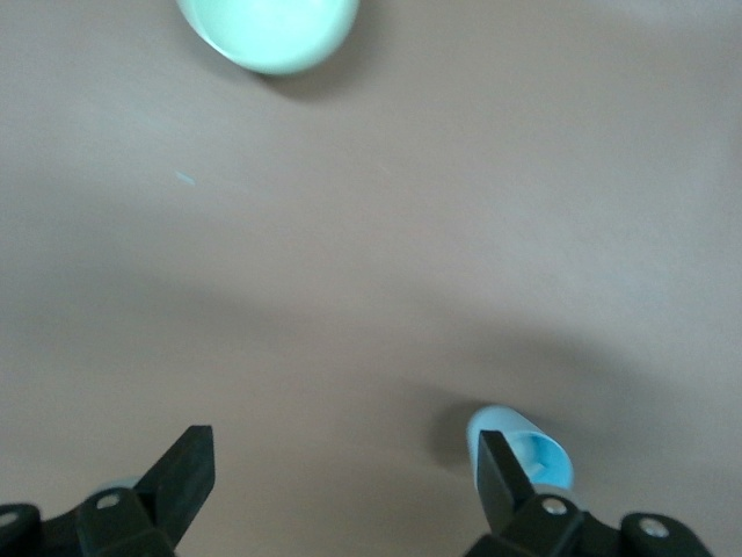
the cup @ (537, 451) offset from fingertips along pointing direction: 24.8 centimetres
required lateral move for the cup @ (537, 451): right
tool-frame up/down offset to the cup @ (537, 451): 11.9 centimetres down
